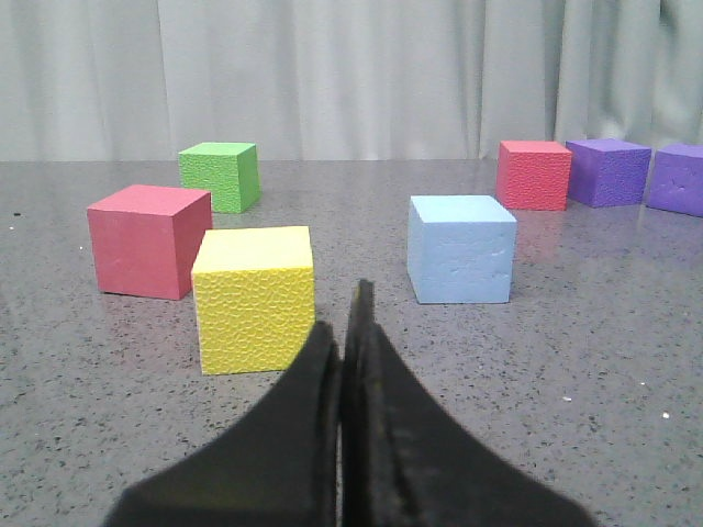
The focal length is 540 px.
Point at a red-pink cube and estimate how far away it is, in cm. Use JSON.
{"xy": [147, 230], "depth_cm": 34.9}
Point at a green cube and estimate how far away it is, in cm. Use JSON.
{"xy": [223, 169], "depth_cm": 53.0}
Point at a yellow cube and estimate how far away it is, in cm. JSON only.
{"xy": [253, 273], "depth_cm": 26.7}
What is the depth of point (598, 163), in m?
0.550
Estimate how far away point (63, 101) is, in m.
0.748
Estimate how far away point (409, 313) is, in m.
0.349
